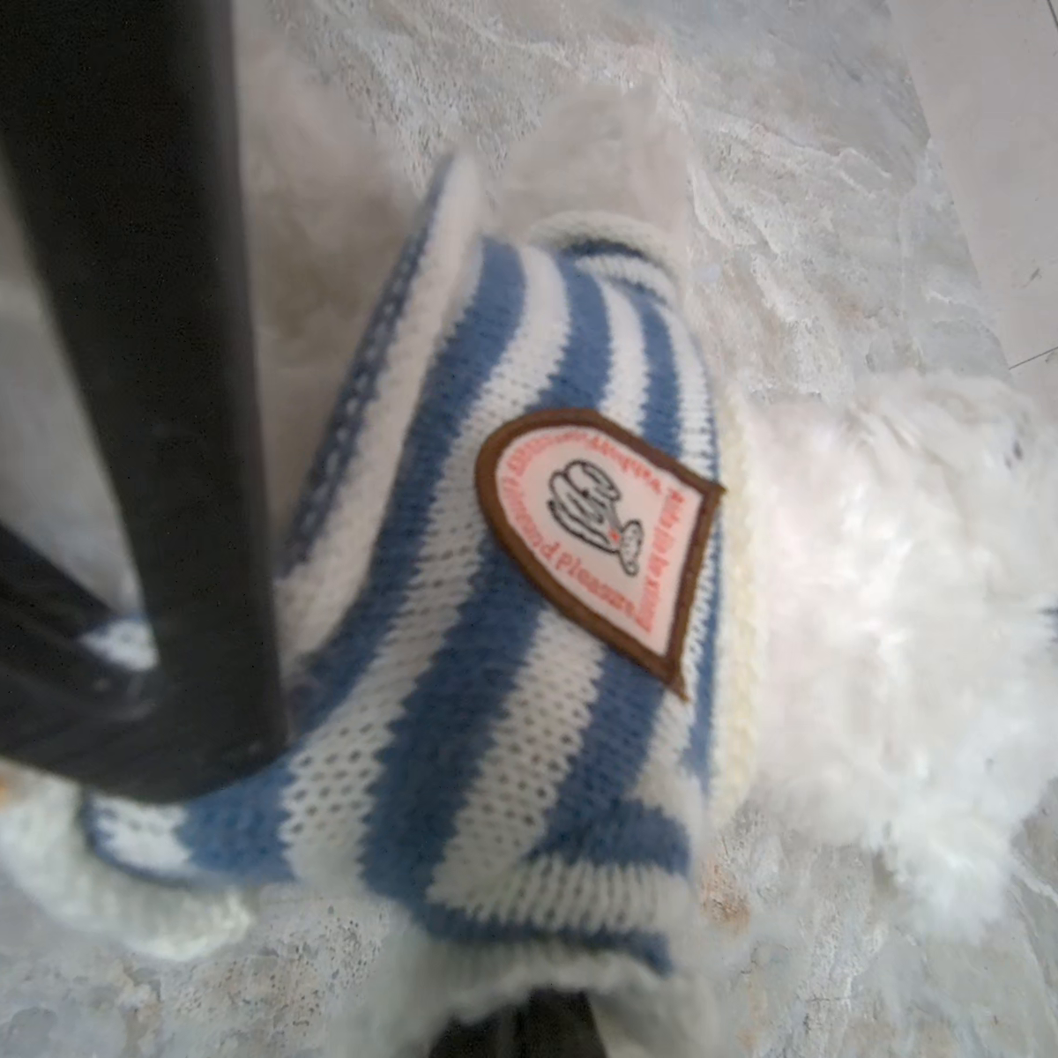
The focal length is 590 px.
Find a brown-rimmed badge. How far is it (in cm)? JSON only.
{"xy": [598, 512], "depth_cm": 8.7}
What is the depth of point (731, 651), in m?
0.10
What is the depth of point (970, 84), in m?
0.44
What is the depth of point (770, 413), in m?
0.13
